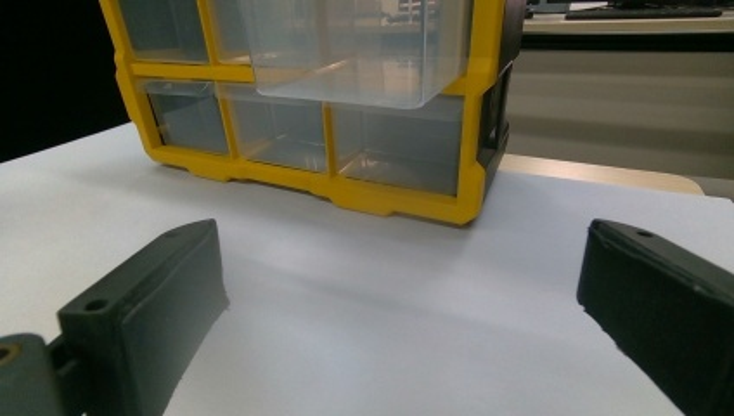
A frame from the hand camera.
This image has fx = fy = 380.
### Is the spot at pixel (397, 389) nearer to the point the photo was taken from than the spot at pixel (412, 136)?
Yes

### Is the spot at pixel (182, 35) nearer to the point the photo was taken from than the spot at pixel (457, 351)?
No

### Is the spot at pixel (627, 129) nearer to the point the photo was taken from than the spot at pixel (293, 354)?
No

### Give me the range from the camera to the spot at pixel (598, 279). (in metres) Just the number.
0.090

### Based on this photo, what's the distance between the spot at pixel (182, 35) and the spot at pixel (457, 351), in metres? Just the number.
0.366

